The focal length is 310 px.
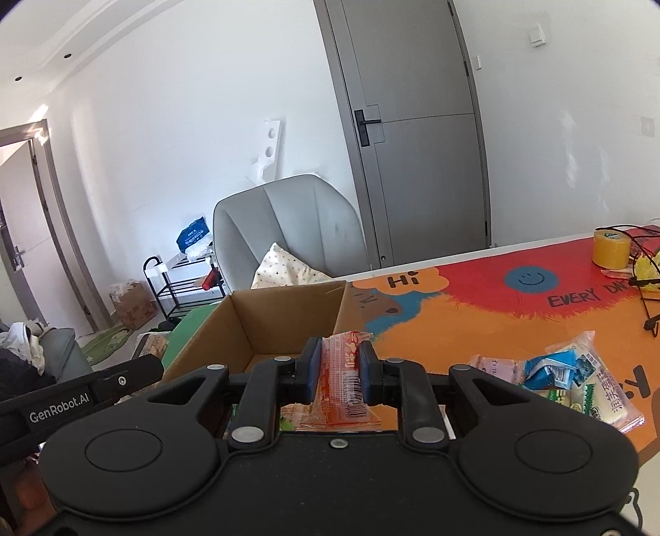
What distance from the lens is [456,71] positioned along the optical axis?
149.6 centimetres

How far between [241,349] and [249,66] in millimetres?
1849

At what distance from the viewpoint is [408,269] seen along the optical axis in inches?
21.59

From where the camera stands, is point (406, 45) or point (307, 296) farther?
point (406, 45)

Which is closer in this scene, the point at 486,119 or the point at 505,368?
the point at 505,368

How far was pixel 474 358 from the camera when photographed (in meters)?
0.29

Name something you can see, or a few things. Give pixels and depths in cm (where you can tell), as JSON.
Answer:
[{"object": "colourful mat", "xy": [495, 313], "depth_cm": 37.4}, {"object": "orange-red snack packet", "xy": [345, 384], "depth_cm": 11.5}, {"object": "yellow tape roll", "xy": [611, 248]}]

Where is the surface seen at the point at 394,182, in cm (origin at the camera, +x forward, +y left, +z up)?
(182.6, -33.5, 54.9)

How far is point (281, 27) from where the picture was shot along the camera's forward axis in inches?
55.99

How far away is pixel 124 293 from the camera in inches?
79.68

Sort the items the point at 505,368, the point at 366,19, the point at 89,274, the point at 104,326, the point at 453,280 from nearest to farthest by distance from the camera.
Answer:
the point at 505,368 < the point at 453,280 < the point at 366,19 < the point at 89,274 < the point at 104,326

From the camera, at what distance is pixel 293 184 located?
97.4 centimetres

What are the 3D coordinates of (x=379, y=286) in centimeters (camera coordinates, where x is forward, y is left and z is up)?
(51.0, -6.6, -2.4)

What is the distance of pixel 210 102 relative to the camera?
64.21 inches

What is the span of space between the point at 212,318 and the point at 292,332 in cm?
9.8

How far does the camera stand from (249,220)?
2.951ft

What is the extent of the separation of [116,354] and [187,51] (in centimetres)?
220.4

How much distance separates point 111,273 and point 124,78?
5.458 feet
